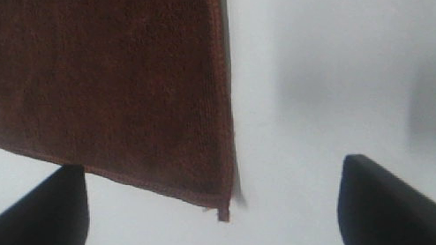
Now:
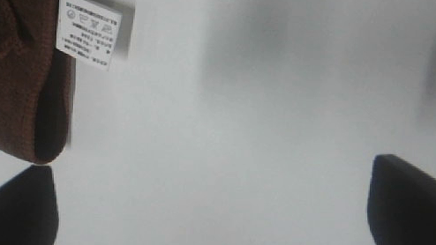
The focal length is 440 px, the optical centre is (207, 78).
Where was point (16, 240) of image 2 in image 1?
on the gripper
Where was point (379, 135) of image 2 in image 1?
out of view
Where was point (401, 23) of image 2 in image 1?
out of view
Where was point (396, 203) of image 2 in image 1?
on the gripper
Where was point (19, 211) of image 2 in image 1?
on the gripper
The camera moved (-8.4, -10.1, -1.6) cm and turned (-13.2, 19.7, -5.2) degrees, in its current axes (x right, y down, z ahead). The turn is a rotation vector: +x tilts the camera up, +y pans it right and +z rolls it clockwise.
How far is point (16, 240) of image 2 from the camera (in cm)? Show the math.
In image 1: it moves with the camera, so can't triangulate
Estimated depth ≈ 9.7 cm
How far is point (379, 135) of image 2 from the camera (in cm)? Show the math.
In image 1: out of view, so can't triangulate
Estimated depth ≈ 15.6 cm
